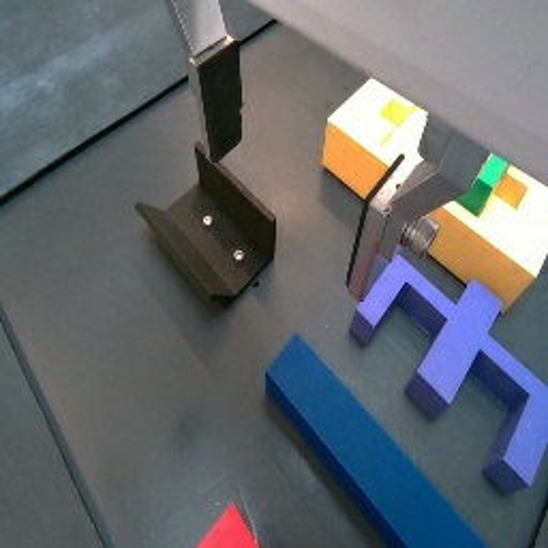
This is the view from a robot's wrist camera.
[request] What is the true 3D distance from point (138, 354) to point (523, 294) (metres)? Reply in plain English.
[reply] The 3D distance between point (138, 354) and point (523, 294) comes to 0.388 metres.
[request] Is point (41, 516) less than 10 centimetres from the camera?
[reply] nope
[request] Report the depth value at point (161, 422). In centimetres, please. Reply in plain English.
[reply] Looking through the camera, point (161, 422) is about 28.5 centimetres away.
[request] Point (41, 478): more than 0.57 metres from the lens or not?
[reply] nope
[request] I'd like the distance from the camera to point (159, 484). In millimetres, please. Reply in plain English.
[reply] Measured from the camera, point (159, 484) is 264 millimetres away.
